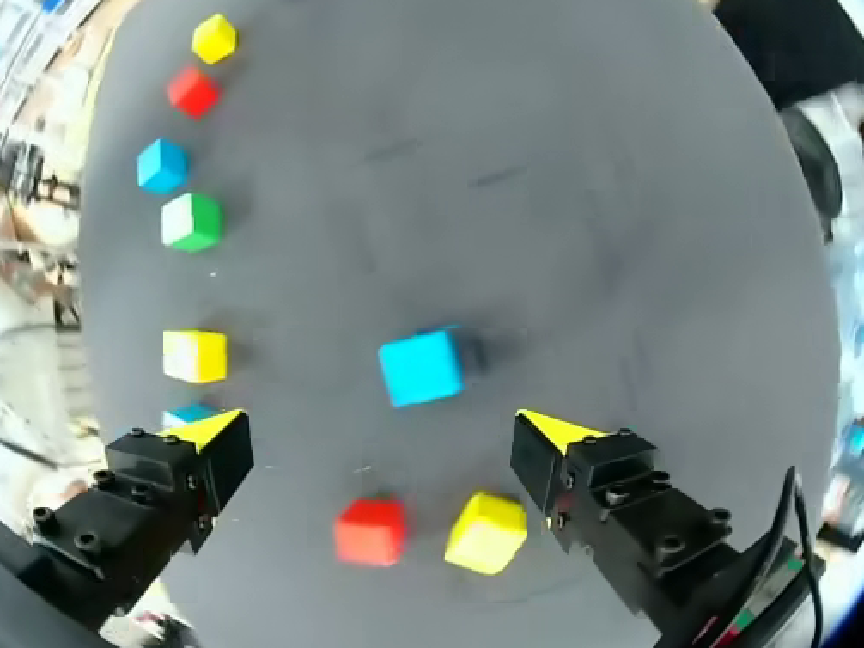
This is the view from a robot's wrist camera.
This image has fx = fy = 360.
From this vantage point, how far off is the yellow cube @ column 213, row 38 (centimetres)? Number only.
Answer:
22.9
I need to know which of the blue cube @ column 423, row 370 and the green cube @ column 189, row 215 is farther from the camera.
Answer:
green cube
Compute the norm of the vector from the blue cube @ column 423, row 370 to the red cube @ column 370, row 531. I need it in centimetres. Number only.
Answer:
9.7
Before I do anything, I need to know how wide the blue cube @ column 423, row 370 is. I need it in centimetres. Number only.
Answer:
3.5
The green cube @ column 189, row 215 and the yellow cube @ column 213, row 38: distance (centimetres)? Number only.
Answer:
17.0
